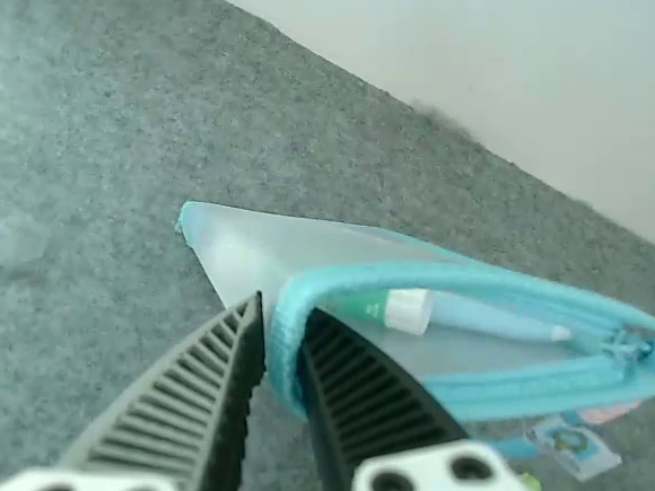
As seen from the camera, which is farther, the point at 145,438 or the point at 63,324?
the point at 63,324

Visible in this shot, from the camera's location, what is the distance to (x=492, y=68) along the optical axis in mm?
312

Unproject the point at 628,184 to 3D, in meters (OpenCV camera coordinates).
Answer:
(0.190, -0.039, 0.331)

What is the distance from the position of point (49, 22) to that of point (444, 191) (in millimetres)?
231

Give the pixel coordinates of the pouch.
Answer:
(300, 256)

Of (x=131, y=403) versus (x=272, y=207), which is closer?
(x=131, y=403)

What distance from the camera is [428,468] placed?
7.5cm

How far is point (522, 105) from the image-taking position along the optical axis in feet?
1.035

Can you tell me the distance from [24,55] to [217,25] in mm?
101

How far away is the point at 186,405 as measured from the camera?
0.091 metres

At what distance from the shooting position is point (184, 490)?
75 mm

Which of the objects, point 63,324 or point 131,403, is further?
point 63,324

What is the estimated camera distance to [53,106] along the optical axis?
0.243 m

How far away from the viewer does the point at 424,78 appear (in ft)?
1.012

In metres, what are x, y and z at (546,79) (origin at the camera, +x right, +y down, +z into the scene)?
(0.136, -0.103, 0.323)

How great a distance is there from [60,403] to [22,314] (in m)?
0.039

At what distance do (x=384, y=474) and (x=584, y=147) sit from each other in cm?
30.6

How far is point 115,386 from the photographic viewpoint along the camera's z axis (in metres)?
0.212
